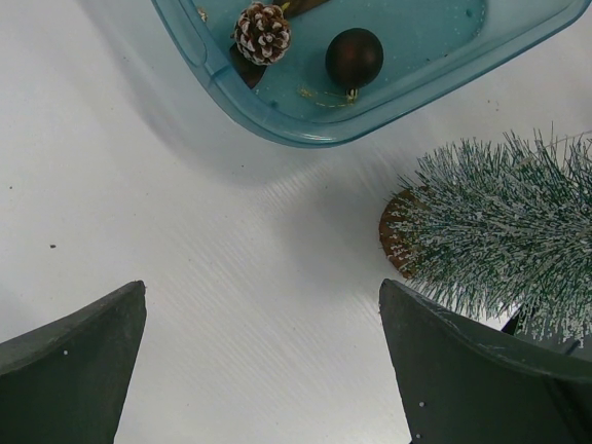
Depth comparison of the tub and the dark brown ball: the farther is the dark brown ball.
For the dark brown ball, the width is 4.7 centimetres.
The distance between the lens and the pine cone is 30.5 centimetres.
